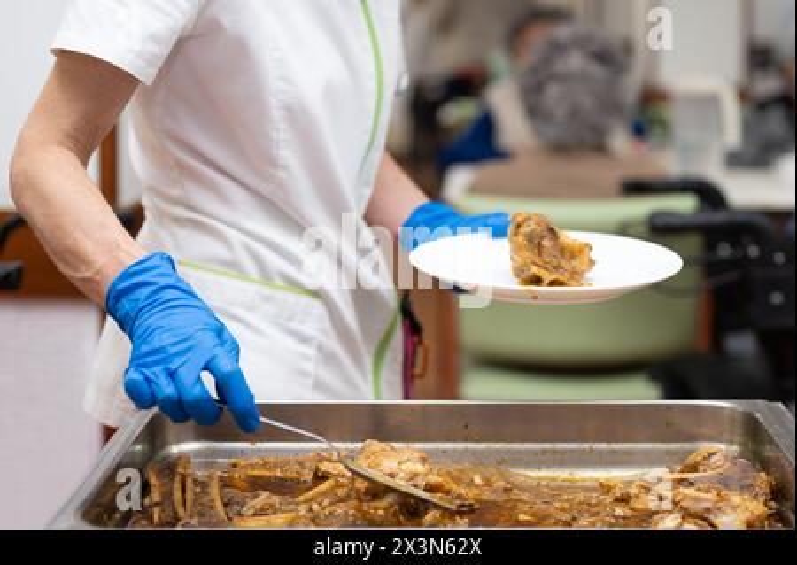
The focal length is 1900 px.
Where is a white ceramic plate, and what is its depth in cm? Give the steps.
Position in the image: (502, 286)
Edge pixels: (410, 261), (679, 271)
Span in pixels = √((679 − 410)² + (271 − 261)²) = 269 px
True span ≈ 24.5 cm
Depth = focal length × true span ÷ span in pixels = 1900 × 24.5 ÷ 269 = 173.0 cm
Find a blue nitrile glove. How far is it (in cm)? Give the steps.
Position in the image: (177, 346)
Edge pixels: (128, 268), (245, 431)
Span in pixels = √((245 − 128)² + (431 − 268)²) = 201 px
True span ≈ 16.6 cm
Depth = focal length × true span ÷ span in pixels = 1900 × 16.6 ÷ 201 = 156.9 cm
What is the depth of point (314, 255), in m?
1.941
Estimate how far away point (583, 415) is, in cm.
163.4
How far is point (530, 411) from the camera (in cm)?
163.7
